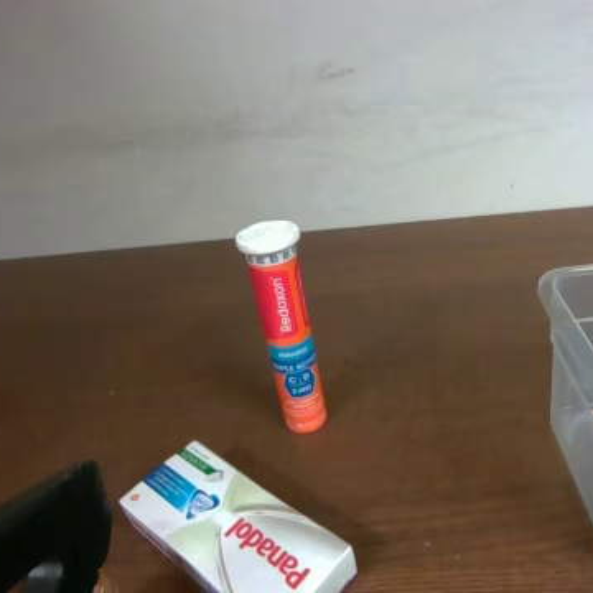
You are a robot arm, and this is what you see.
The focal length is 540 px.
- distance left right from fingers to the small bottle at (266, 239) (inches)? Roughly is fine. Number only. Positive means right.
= -2
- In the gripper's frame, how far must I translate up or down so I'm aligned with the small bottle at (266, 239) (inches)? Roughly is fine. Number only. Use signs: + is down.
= 1
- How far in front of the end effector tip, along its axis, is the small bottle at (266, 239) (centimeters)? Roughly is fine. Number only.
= 19
